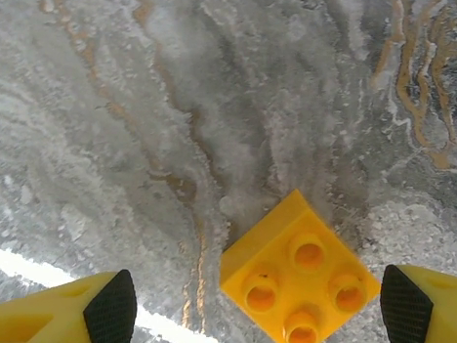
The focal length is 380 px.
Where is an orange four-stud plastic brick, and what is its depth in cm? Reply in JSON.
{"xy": [296, 286], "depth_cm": 10.1}
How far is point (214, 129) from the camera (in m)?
0.112
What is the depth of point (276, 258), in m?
0.101
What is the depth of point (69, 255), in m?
0.115
